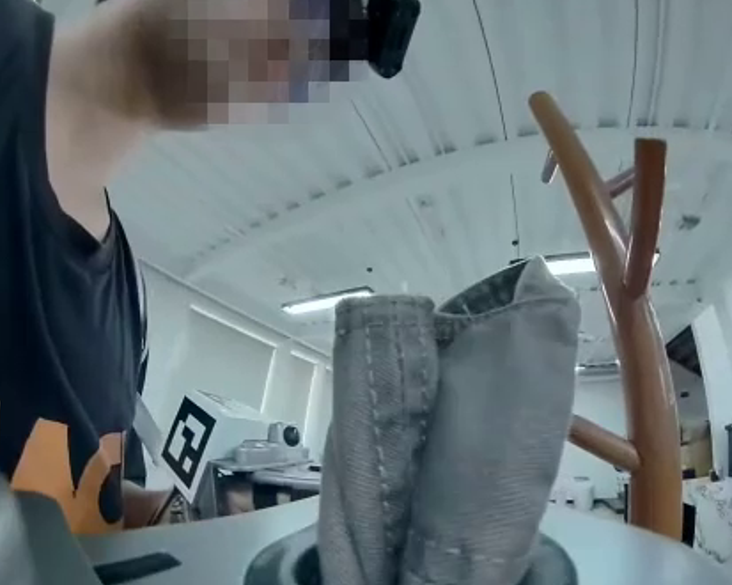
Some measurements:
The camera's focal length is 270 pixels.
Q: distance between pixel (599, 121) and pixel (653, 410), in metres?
Straight line: 1.92 meters.

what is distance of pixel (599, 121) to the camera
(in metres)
Maybe 1.13 meters.

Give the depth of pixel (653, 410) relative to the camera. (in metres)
Roughly 0.09 meters from the viewpoint.

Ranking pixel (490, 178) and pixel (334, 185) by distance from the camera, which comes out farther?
Probably pixel (334, 185).

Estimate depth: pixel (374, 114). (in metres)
Somewhere near 1.51 meters.

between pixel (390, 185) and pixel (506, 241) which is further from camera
Pixel (506, 241) is further.

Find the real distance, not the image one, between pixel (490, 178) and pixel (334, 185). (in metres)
About 1.10 meters apart.

